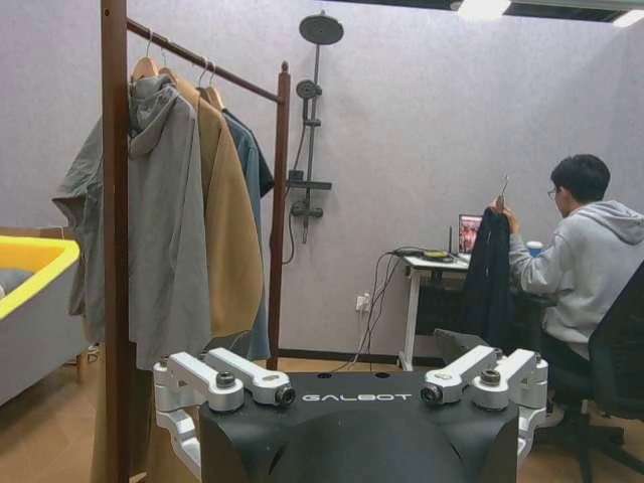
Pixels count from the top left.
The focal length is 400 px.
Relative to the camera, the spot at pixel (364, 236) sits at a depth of 2.46m.
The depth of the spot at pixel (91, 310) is 0.91m.
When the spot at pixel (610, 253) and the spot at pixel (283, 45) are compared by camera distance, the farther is the spot at pixel (283, 45).
